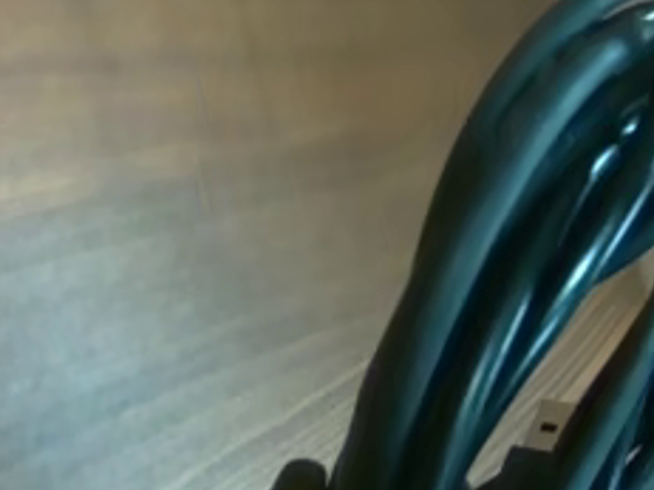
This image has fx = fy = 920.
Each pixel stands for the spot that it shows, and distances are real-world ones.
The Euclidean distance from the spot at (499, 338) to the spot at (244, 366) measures 13.1 inches.
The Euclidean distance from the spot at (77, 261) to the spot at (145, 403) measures 2.4 inches.
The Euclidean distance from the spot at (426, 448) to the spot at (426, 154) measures 19.8 inches.
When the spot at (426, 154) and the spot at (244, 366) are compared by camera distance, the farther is the spot at (426, 154).
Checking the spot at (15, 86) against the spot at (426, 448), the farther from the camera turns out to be the spot at (15, 86).
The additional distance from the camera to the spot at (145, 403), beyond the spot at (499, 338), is 11.0 inches.
